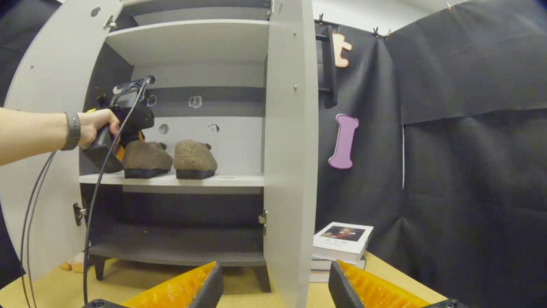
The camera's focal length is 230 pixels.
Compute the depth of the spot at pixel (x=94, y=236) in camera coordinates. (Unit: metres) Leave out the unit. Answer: 0.405
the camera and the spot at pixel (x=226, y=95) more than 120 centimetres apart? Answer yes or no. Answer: no
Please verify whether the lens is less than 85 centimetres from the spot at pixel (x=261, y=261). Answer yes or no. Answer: yes
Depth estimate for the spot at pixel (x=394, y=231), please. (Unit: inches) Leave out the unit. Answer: 40.5
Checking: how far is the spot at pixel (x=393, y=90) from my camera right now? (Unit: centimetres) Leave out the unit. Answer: 105.9
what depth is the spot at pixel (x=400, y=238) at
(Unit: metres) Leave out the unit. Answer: 1.002
